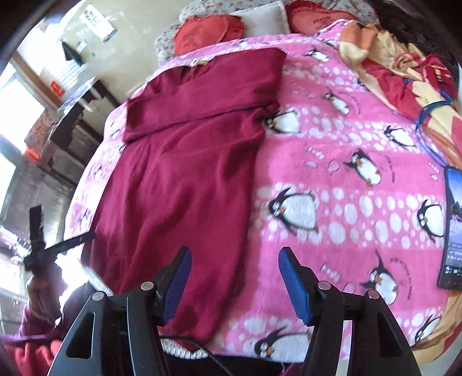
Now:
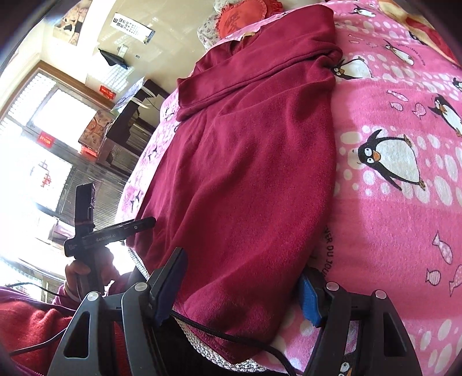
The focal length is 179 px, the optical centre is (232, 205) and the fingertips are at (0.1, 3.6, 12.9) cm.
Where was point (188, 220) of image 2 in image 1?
[140, 249]
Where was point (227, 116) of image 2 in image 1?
[170, 155]
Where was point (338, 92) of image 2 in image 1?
[264, 147]
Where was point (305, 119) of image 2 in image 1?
[231, 177]
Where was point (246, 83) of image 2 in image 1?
[189, 119]
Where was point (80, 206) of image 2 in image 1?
[33, 225]
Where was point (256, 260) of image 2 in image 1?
[199, 285]
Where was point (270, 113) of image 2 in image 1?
[205, 165]
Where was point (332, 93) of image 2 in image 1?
[259, 148]
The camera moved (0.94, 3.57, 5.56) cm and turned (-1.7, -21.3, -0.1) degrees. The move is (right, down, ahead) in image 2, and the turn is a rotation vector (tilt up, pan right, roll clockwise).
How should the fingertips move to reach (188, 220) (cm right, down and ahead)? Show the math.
In image 1: (140, 249)
Lens distortion: too large to triangulate
Depth ≈ 18.2 cm
Right of the camera = (x - centre x) * depth / focal length = (188 - 232) * 18.2 / 179 = -4.5 cm
Down from the camera = (y - centre y) * depth / focal length = (220 - 205) * 18.2 / 179 = 1.5 cm
Offset = (right, down, depth) - fingertips = (-4.5, 1.5, 18.2) - (0.1, 3.6, 12.9) = (-4.6, -2.1, 5.3) cm
Is that point where the fingertips would close? no
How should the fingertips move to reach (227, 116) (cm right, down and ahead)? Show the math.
In image 1: (170, 155)
Lens distortion: too large to triangulate
Depth ≈ 21.3 cm
Right of the camera ≈ -0.6 cm
Down from the camera ≈ -11.6 cm
Offset = (right, down, depth) - fingertips = (-0.6, -11.6, 21.3) - (0.1, 3.6, 12.9) = (-0.7, -15.2, 8.4) cm
Is that point where the fingertips would close? no
